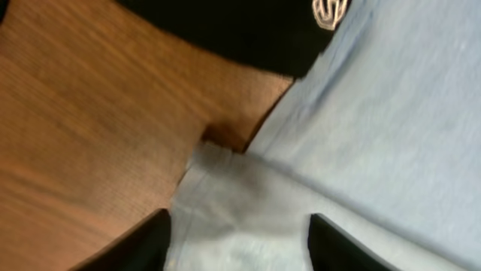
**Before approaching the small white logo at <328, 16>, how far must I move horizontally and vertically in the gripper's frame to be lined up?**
You'd move 4.3 centimeters to the right and 7.3 centimeters up.

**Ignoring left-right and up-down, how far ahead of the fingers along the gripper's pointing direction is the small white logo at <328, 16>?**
Roughly 6.0 centimeters.

